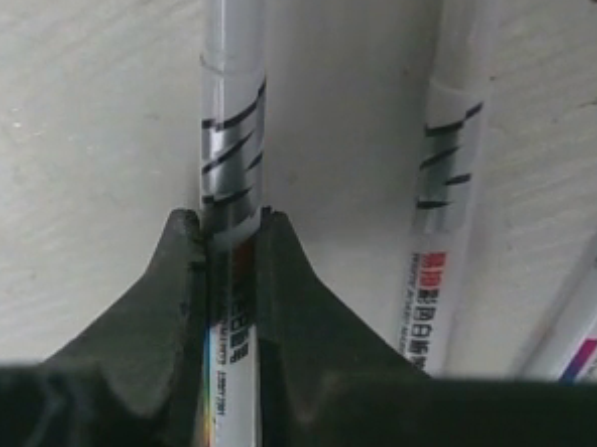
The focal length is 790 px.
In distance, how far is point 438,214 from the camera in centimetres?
13.8

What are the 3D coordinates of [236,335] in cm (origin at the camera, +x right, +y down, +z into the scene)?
(-1.1, 1.9, 13.9)

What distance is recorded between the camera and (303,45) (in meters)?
0.13

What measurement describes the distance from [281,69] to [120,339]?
62 mm

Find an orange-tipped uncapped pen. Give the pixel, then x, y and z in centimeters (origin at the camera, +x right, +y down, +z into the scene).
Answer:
[460, 99], at (2.6, -2.0, 12.5)

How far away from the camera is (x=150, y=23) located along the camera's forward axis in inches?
5.09

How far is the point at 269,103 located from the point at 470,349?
6.9 cm

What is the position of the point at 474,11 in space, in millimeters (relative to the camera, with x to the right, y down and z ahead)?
(26, -32, 117)

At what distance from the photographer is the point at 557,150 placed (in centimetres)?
13.7

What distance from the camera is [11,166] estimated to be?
0.15m

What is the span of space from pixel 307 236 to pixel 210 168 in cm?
3.8

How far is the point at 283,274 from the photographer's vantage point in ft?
0.36

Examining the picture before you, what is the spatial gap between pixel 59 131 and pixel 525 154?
0.277 ft

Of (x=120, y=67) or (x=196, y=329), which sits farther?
(x=120, y=67)

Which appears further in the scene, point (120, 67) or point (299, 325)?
point (120, 67)

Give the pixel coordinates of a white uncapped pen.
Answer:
[234, 47]

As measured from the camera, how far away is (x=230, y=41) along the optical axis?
11.0 cm

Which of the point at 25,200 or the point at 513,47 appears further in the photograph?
the point at 25,200

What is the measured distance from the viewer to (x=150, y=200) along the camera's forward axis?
0.15 meters
